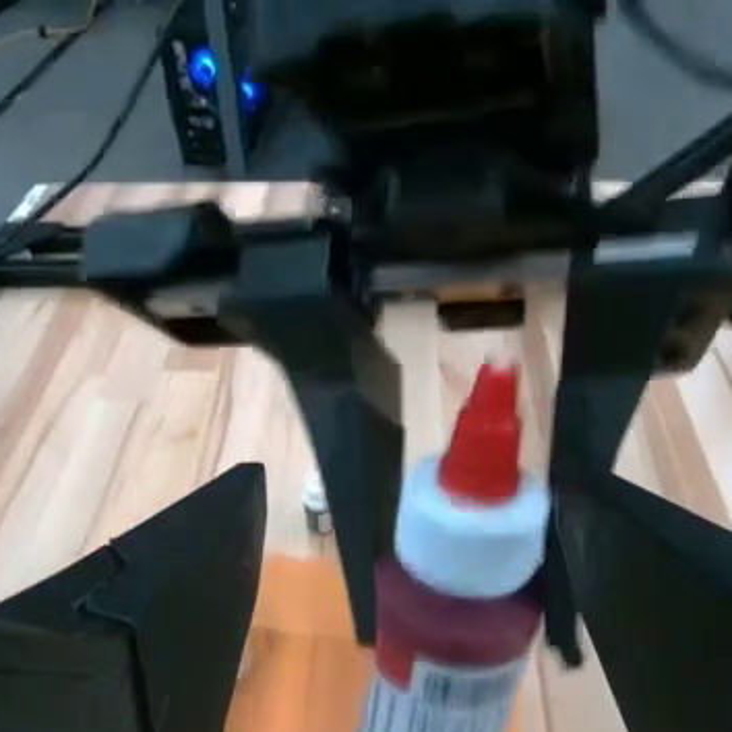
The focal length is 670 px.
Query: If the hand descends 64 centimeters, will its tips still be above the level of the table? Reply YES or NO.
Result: NO
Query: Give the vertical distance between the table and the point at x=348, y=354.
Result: 26.8 centimeters
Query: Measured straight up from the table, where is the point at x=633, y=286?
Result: 28.9 centimeters
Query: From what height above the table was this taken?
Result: 36.5 centimeters
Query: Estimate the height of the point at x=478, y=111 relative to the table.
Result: 30.8 centimeters
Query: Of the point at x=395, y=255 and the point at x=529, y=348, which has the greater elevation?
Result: the point at x=395, y=255
